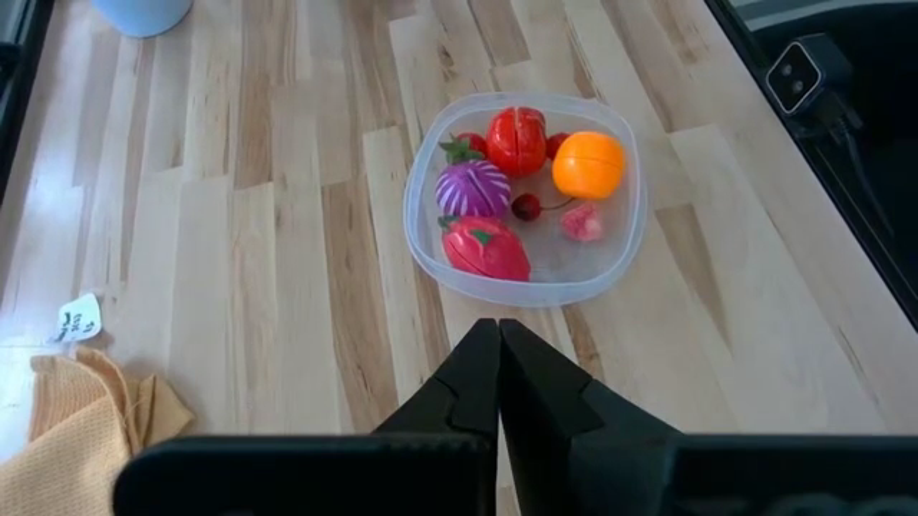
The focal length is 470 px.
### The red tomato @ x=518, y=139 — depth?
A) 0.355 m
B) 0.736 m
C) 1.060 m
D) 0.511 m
A

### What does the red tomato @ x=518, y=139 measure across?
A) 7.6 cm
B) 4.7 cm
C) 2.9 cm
B

